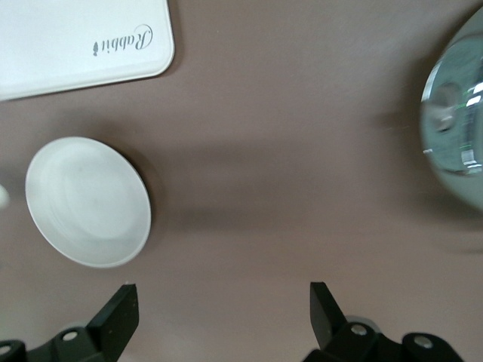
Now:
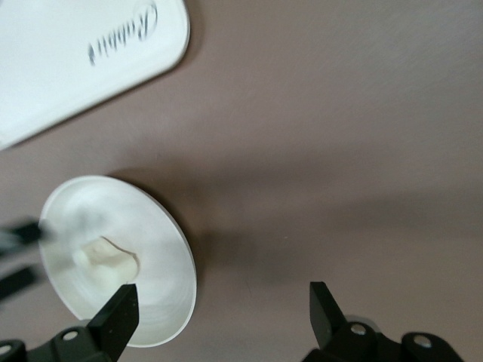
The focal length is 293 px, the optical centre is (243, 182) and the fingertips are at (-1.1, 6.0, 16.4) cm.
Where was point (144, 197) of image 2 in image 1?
[121, 160]
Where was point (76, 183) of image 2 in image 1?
[67, 141]
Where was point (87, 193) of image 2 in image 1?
[73, 149]
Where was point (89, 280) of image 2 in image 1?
[67, 221]
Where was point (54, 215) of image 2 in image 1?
[41, 163]
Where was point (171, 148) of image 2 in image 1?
[146, 128]
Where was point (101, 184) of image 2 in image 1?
[87, 144]
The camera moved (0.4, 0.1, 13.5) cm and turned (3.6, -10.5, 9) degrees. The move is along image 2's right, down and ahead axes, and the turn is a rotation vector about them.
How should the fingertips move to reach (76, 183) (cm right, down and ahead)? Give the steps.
Match in image 1: (67, 141)
Lens distortion: small
With the camera's turn undone = (67, 141) rotated by (-3.6, 10.5, -9) degrees = (131, 184)
Disparity in x = 131 - 76 = 55 px
Pixels from centre = 131 - 243 = -112 px
Depth = (focal length × move right - pixels from centre × move ahead) / disparity = (293 × 0.4 - (-112) × 13.5) / 55 = (117.2 - (-1512)) / 55 = 1629.2 / 55 = 29.6 cm
Right of the camera = (x - centre x) × depth / focal length = (76 - 243) × 29.6 / 293 = -16.9 cm
Down from the camera = (y - centre y) × depth / focal length = (183 - 182) × 29.6 / 293 = 0.1 cm
From the fingertips = (right, down, depth) - fingertips = (-16.9, 0.1, 29.6) - (-1.1, 6.0, 16.4) = (-15.8, -5.9, 13.2) cm
Is that point where the fingertips would close? no
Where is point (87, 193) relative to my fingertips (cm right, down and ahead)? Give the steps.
Match in image 1: (73, 149)
Lens distortion: small
With the camera's turn undone = (73, 149) rotated by (-3.6, 10.5, -9) degrees = (137, 190)
Disparity in x = 137 - 87 = 50 px
Pixels from centre = 137 - 243 = -106 px
Depth = (focal length × move right - pixels from centre × move ahead) / disparity = (293 × 0.4 - (-106) × 13.5) / 50 = (117.2 - (-1431)) / 50 = 1548.2 / 50 = 31.0 cm
Right of the camera = (x - centre x) × depth / focal length = (87 - 243) × 31.0 / 293 = -16.5 cm
Down from the camera = (y - centre y) × depth / focal length = (193 - 182) × 31.0 / 293 = 1.2 cm
From the fingertips = (right, down, depth) - fingertips = (-16.5, 1.2, 31.0) - (-1.1, 6.0, 16.4) = (-15.4, -4.8, 14.6) cm
Is that point where the fingertips would close? no
